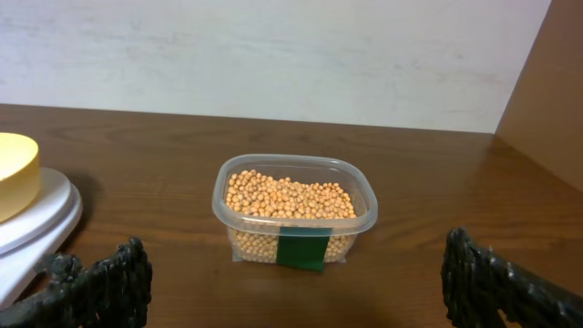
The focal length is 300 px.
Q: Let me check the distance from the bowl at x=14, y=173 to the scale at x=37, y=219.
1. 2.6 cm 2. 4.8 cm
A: 2
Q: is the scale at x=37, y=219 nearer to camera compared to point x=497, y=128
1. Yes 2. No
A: 1
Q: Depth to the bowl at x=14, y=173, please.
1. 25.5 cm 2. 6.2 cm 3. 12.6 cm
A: 1
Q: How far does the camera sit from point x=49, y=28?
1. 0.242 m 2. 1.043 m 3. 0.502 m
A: 3
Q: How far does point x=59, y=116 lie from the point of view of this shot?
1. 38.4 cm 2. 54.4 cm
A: 2
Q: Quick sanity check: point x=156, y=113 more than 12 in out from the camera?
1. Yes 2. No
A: 1
